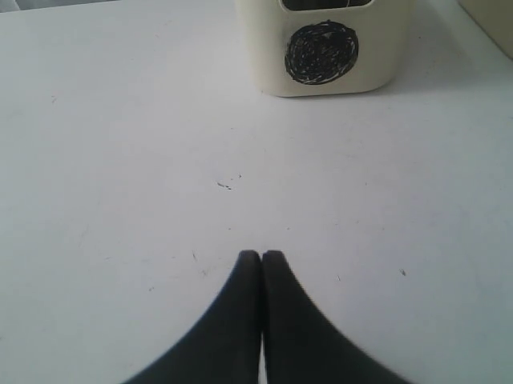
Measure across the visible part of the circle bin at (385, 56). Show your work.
True span: about 13.4 cm
Edges: (247, 48), (402, 48)
Span in pixels = 402 - 247 = 155 px
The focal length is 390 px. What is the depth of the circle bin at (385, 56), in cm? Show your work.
Depth = focal length * true span / span in pixels = 390 * 13.4 / 155 = 33.7 cm
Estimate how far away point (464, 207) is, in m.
0.269
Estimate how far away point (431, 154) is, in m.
0.310
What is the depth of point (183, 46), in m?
0.455
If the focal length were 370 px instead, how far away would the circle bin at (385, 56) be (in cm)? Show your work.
Depth = focal length * true span / span in pixels = 370 * 13.4 / 155 = 32.0 cm
